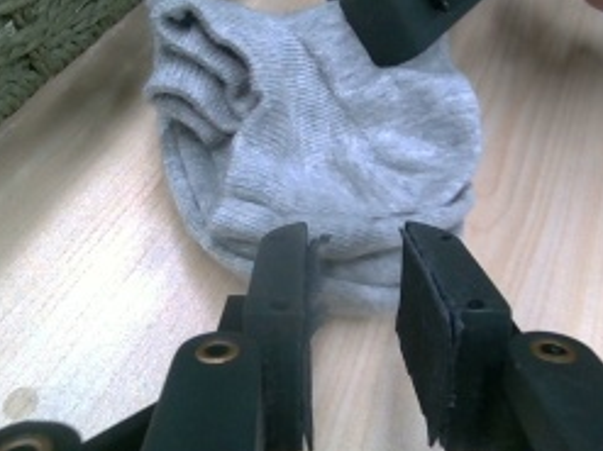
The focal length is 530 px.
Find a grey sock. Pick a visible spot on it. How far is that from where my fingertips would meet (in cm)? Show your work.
Where the fingertips would meet: at (350, 269), depth ≈ 11.4 cm
Grey sock: at (328, 142), depth ≈ 11.1 cm
Forward = object depth − fingertip depth = 11.1 − 11.4 = -0.3 cm
Right of the fingertips ≈ -0.5 cm
Down from the fingertips ≈ -2.7 cm
Distance = √(forward² + right² + down²) = √((-0.3)² + (-0.5)² + (-2.7)²) = 2.8 cm
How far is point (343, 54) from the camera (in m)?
0.115
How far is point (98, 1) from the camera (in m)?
0.153
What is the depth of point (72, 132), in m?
0.143
